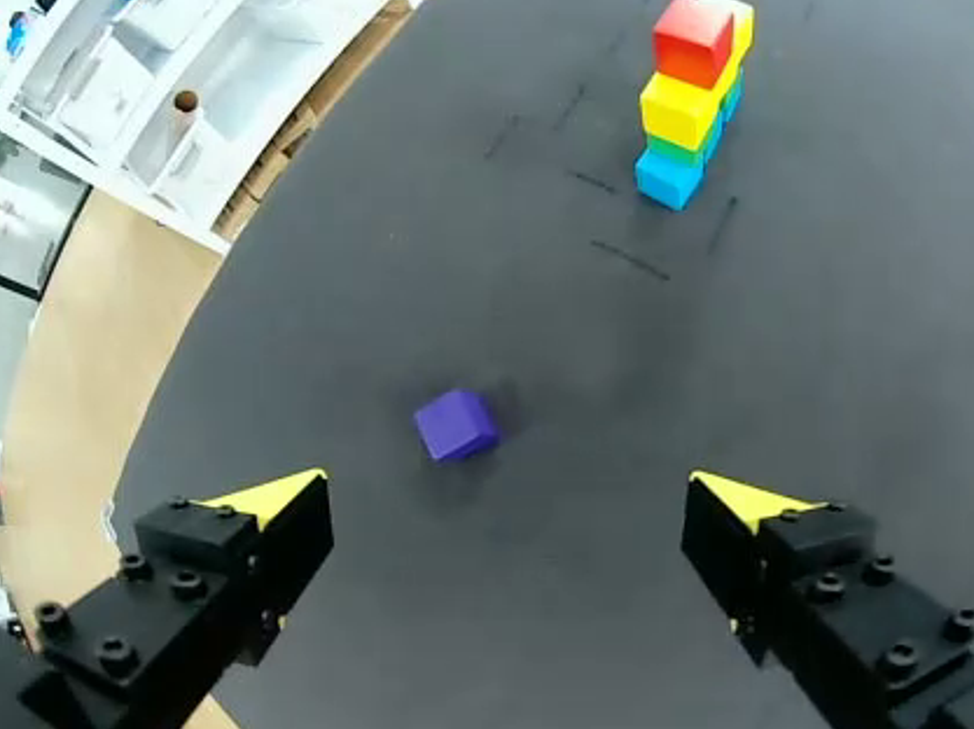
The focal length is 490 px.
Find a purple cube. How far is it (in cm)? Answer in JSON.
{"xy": [456, 424], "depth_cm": 25.5}
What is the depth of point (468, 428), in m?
0.25
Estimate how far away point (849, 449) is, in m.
0.21
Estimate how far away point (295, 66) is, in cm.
143.7
